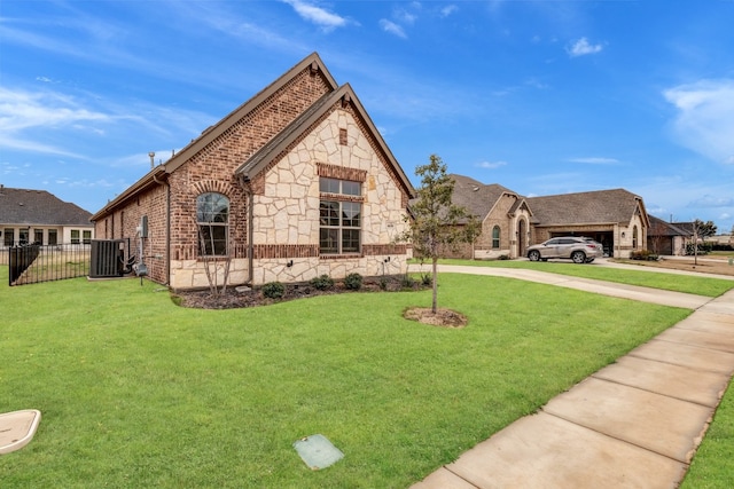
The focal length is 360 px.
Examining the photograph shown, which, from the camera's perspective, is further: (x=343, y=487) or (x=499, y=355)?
(x=499, y=355)

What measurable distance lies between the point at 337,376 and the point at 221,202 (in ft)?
25.9

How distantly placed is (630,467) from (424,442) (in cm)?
184

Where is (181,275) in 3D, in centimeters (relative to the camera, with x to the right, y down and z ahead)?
(-529, 88, 1037)

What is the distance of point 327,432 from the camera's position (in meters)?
3.75

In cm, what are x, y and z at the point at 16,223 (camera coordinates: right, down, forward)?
(-3651, -215, 3784)

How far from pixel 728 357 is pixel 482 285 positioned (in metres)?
7.08

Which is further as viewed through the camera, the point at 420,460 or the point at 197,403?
the point at 197,403

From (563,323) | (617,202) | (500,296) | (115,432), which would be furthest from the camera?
(617,202)

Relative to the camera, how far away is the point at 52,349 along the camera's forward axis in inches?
233

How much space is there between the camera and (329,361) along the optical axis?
5707 millimetres

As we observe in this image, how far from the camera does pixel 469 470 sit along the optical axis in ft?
10.6

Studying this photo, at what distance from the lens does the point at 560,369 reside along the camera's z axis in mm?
5660

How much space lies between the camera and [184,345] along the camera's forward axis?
6.23 metres

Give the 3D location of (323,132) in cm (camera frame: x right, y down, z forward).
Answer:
(-147, -384, 1241)

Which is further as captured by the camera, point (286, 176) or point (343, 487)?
point (286, 176)

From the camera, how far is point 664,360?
6.23 meters

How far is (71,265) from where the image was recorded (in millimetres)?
18938

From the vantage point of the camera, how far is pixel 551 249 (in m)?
26.9

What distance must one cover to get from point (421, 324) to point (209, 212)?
7.23m

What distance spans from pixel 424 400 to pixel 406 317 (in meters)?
3.93

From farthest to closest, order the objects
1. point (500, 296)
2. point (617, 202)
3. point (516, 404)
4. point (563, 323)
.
point (617, 202), point (500, 296), point (563, 323), point (516, 404)

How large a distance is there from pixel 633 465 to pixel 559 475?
31.0 inches
